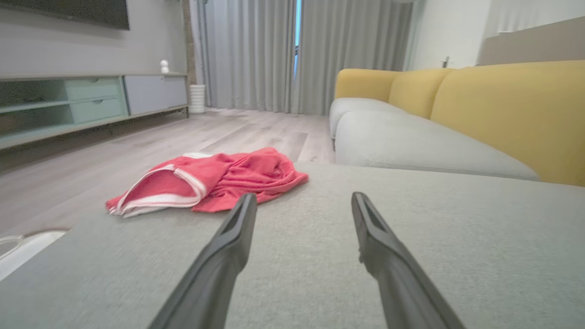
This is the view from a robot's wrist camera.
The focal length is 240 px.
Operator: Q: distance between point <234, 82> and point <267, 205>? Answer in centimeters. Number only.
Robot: 392.7
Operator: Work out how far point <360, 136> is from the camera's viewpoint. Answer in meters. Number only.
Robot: 0.952
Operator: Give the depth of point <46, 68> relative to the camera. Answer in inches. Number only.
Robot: 69.2
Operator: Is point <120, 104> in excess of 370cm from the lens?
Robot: no
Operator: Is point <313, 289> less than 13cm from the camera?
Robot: no
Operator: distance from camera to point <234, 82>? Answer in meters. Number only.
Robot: 3.924
